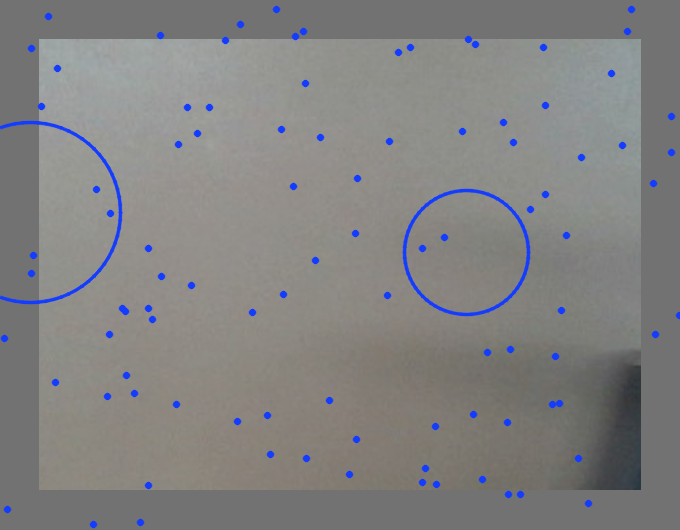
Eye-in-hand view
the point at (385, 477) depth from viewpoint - 25 inches.
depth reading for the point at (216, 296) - 24 inches.
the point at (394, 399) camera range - 25 inches.
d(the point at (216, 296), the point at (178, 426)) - 5 inches.
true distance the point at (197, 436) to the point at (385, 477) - 6 inches.
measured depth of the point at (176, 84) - 23 inches.
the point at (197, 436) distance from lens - 25 inches.
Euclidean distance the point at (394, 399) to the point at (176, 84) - 12 inches.
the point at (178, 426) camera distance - 25 inches.
